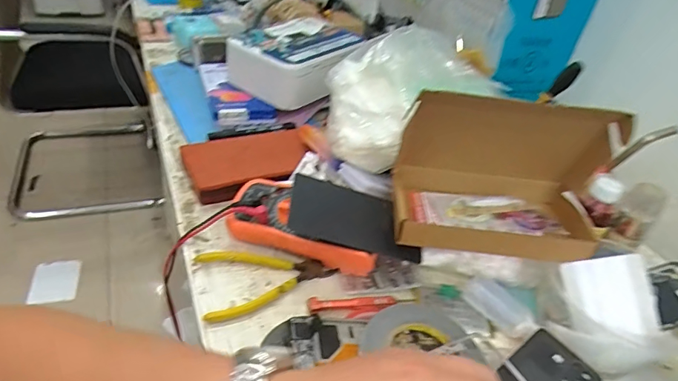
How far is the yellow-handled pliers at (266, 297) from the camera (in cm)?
49.5
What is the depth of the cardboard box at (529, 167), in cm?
46.8
